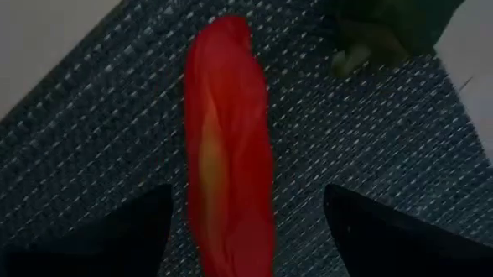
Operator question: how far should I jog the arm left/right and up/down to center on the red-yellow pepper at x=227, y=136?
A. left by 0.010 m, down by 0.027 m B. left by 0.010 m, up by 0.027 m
B. left by 0.010 m, up by 0.027 m
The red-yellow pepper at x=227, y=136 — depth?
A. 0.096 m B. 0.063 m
A. 0.096 m
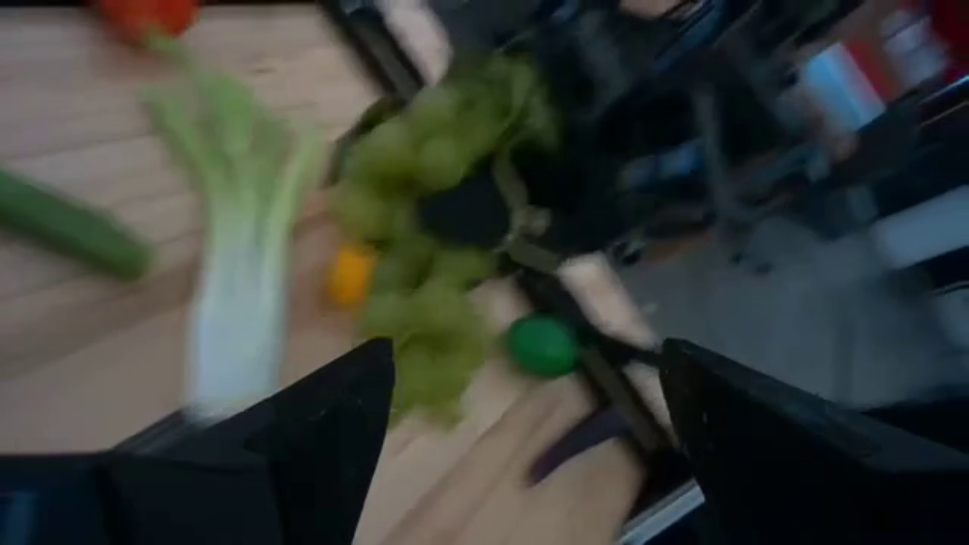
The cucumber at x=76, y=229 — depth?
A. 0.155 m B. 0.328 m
B. 0.328 m
